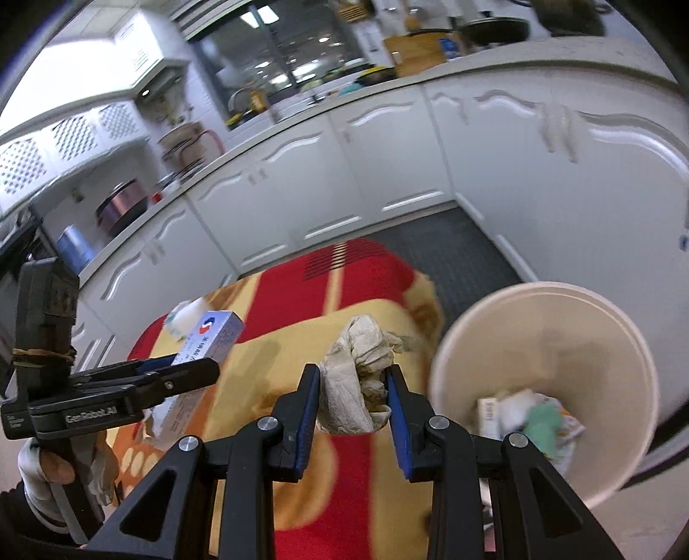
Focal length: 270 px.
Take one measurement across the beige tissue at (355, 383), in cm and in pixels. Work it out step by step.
Physical size ≈ 5.2 cm
Opposite edges: (346, 434), (368, 315)
Size in pixels = sqrt((368 - 346)^2 + (434 - 315)^2) = 121 px
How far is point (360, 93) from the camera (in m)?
0.91
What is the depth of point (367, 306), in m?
0.26
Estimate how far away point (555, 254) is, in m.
0.49
